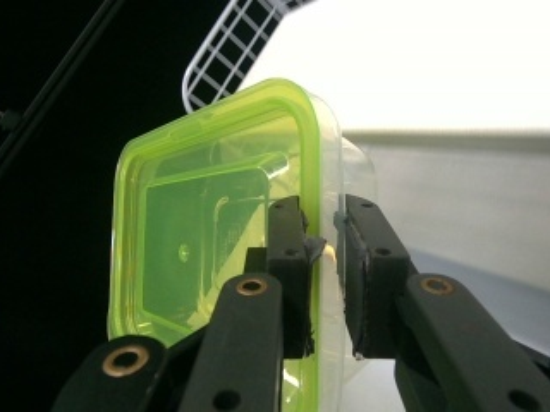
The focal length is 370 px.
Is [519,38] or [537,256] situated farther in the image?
[519,38]

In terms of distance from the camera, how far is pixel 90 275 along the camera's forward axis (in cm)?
117.9

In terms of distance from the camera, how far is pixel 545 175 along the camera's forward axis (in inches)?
11.62

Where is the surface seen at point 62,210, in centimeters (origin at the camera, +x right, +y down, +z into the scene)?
(-61.6, 1.2, 110.3)

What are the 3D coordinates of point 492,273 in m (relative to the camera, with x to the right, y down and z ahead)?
(0.173, 0.054, 0.291)

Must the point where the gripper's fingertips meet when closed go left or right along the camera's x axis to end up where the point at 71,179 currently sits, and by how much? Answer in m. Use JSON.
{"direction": "left", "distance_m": 0.602}

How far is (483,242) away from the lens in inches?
12.08

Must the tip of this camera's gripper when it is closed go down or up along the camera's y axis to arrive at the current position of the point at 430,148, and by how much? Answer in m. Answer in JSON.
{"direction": "up", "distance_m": 0.070}

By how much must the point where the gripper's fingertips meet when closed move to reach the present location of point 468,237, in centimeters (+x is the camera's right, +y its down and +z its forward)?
(15.6, 2.1, 20.7)

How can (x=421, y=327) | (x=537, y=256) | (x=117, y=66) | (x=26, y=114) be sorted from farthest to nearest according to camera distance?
(x=117, y=66)
(x=26, y=114)
(x=537, y=256)
(x=421, y=327)

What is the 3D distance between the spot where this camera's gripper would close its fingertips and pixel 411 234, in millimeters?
283

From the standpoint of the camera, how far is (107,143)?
3.714 feet

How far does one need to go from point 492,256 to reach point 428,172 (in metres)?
0.12

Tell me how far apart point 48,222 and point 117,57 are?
518 millimetres

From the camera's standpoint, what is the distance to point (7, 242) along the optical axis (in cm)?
104.7

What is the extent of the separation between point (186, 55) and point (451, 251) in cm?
110.8

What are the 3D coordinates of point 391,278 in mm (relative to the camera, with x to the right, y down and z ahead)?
(24, 15, 77)

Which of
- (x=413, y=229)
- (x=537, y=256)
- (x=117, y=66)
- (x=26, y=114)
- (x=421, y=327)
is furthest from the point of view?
(x=117, y=66)

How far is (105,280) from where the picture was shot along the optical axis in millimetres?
1206

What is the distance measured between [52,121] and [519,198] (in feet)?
3.70

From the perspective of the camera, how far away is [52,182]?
42.34 inches

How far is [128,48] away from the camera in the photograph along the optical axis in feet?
3.64

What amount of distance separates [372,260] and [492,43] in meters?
0.45

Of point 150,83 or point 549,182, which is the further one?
point 150,83

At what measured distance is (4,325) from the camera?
1086mm

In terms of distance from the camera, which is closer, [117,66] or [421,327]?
[421,327]

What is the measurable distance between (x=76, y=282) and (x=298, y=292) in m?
1.26
